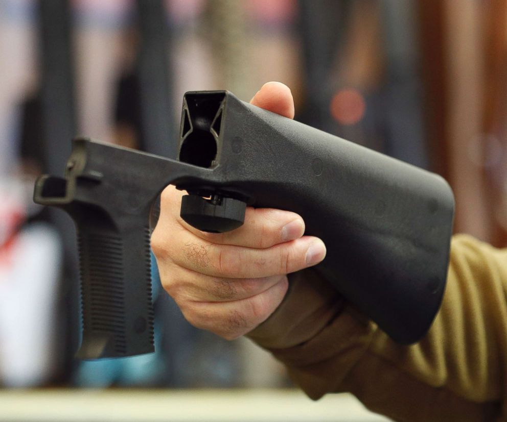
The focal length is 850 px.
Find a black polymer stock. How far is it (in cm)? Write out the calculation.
Pixel: (233, 177)
Endpoints: (37, 201), (451, 220)
Size in pixels = sqrt((451 - 37)^2 + (220 - 201)^2) = 414 px
Physical size ≈ 26.0 cm
Distance from the camera = focal length * physical size / size in pixels = 850 * 26.0 / 414 = 53.4 cm
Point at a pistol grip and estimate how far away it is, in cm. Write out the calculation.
Pixel: (115, 290)
Endpoints: (112, 226), (117, 356)
Size in pixels = sqrt((117 - 112)^2 + (356 - 226)^2) = 130 px
Physical size ≈ 7.5 cm
Distance from the camera = focal length * physical size / size in pixels = 850 * 7.5 / 130 = 49.0 cm
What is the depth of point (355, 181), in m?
0.591
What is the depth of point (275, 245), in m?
0.562
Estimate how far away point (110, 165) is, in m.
0.472
